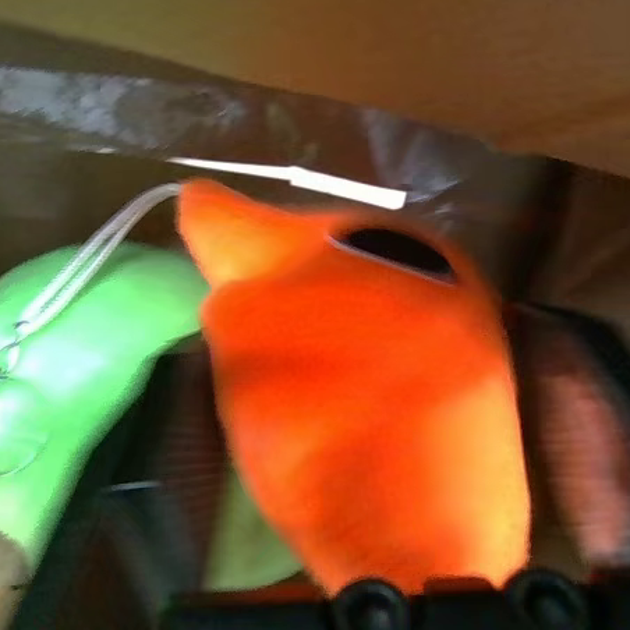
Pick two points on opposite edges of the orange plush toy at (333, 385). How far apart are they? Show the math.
Real size ≈ 4.7 cm
Edge pixels: (217, 410), (509, 348)
Size in the image = sqrt((509 - 217)^2 + (410 - 348)^2) = 299 px
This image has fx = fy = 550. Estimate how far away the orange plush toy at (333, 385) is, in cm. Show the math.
Distance = focal length * real size / size in the image = 550 * 4.7 / 299 = 8.6 cm
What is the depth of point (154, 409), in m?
0.08
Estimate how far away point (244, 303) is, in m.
0.09
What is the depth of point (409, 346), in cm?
8.8
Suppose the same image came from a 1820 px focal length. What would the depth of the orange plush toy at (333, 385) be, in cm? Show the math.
Distance = focal length * real size / size in the image = 1820 * 4.7 / 299 = 28.6 cm
